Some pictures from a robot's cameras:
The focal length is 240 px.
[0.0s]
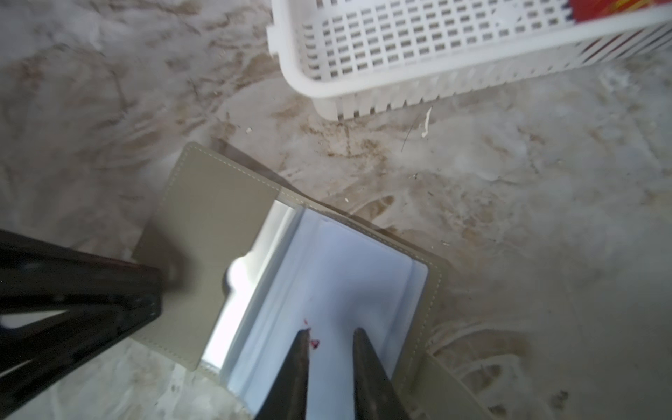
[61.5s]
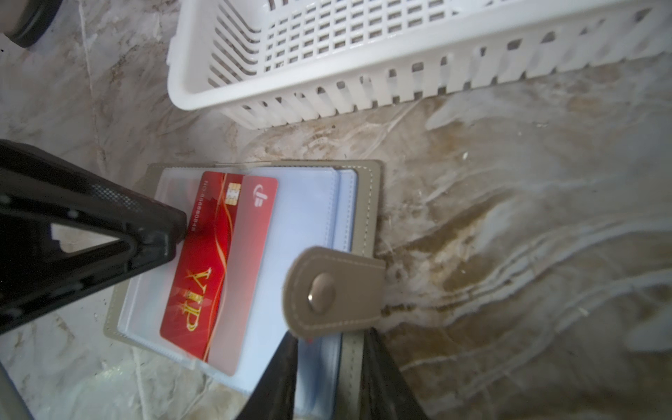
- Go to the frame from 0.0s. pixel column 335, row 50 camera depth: 15.2 cm
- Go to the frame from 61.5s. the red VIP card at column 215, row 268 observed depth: 12.0 cm
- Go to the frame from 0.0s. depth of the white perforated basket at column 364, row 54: 15.1 cm
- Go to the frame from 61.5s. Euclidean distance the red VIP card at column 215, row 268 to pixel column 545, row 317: 13.8 cm
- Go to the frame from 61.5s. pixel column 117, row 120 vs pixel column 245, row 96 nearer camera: pixel column 245, row 96
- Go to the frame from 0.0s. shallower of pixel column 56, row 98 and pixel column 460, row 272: pixel column 460, row 272
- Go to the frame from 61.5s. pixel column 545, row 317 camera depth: 8.0 cm
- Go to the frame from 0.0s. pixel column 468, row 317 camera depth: 12.1 cm
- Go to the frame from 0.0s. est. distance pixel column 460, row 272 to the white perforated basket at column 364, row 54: 13.5 cm
